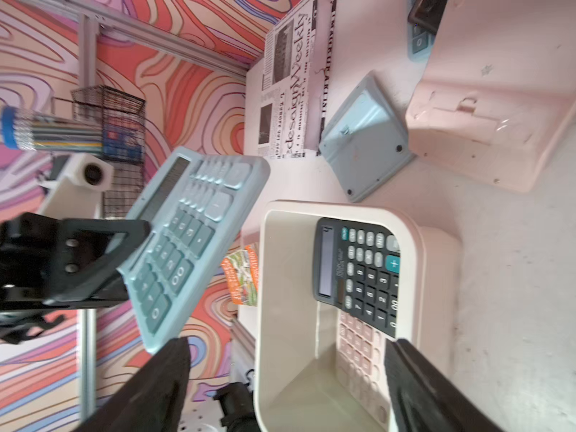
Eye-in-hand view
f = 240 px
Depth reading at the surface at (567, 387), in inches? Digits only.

7.8

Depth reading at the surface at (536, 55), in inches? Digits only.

6.6

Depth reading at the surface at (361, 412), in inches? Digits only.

13.2

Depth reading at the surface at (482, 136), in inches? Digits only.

7.7

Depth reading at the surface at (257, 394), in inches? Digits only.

13.6

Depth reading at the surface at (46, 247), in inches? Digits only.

8.3

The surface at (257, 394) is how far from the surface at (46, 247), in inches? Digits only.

11.8

